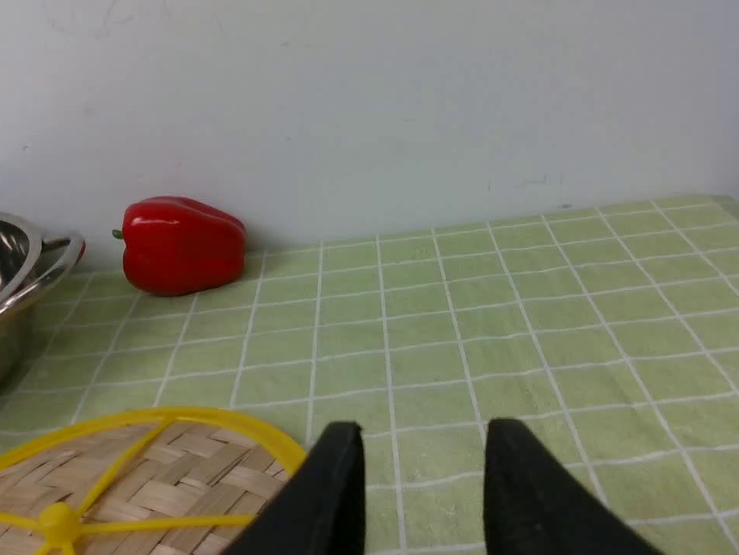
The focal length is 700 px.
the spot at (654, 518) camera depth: 12 in.
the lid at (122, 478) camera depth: 13 in.
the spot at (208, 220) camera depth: 20 in.
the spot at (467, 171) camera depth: 22 in.
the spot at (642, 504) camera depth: 12 in.
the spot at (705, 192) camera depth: 22 in.
